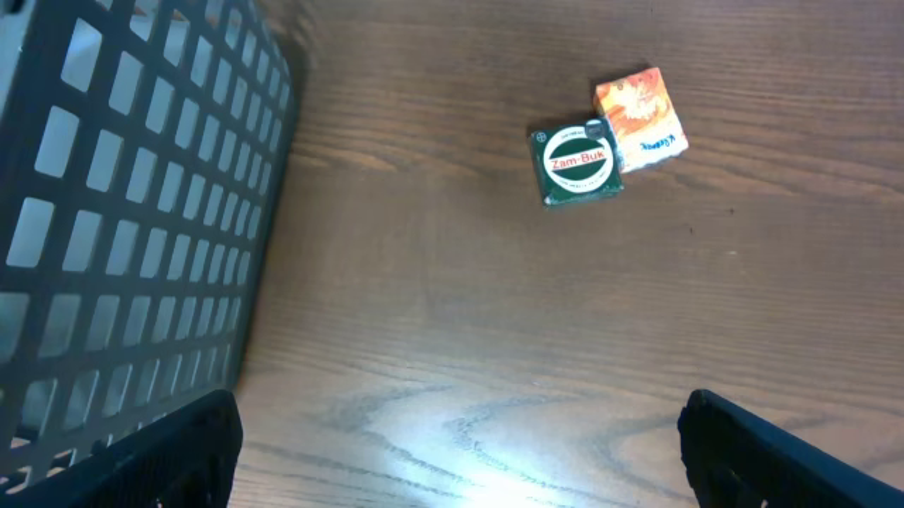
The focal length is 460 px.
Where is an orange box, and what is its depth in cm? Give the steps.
Pixel: (632, 100)
Opposite edges: (624, 80), (656, 161)
Size in pixels = sqrt((656 - 624)^2 + (161 - 80)^2) = 87 px
Real size: about 7.3 cm
Distance from the camera = focal length * real size / size in pixels = 460 * 7.3 / 87 = 38.6 cm
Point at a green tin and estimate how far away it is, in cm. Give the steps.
Pixel: (575, 154)
Opposite edges: (535, 171), (615, 155)
Size in pixels = sqrt((615 - 535)^2 + (171 - 155)^2) = 82 px
Real size: about 6.6 cm
Distance from the camera = focal length * real size / size in pixels = 460 * 6.6 / 82 = 37.0 cm
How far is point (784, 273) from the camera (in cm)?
37.5
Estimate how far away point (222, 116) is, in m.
0.282
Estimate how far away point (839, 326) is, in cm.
36.7
